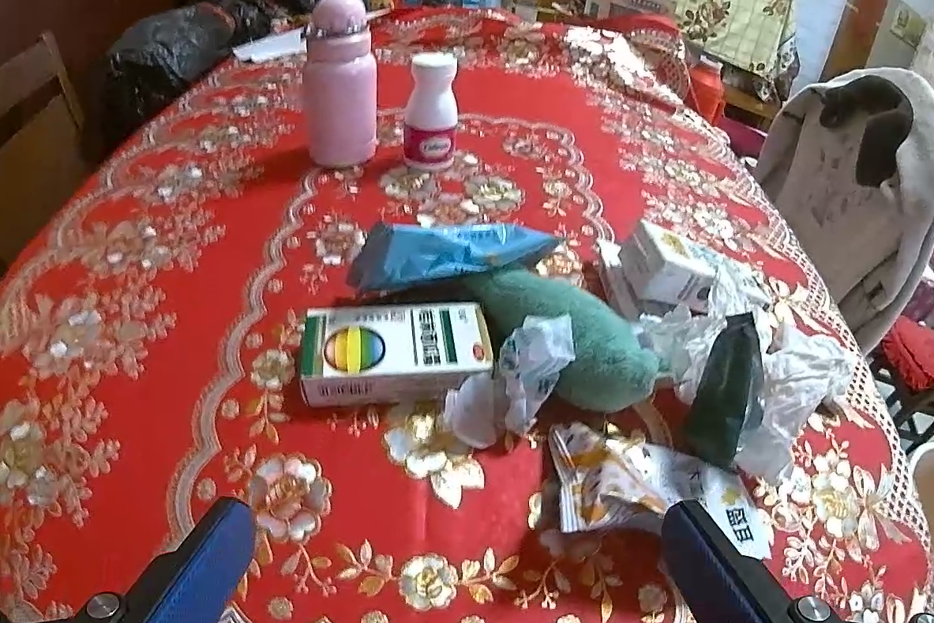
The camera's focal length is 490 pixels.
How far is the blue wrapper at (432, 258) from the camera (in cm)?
30.1
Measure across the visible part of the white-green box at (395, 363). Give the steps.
Physical span: about 5.7 cm
Edges: (393, 305), (397, 402)
Apparent span = sqrt((397 - 393)^2 + (402 - 305)^2) = 97 px
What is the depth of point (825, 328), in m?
0.365
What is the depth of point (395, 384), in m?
0.260
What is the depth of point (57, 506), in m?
0.206
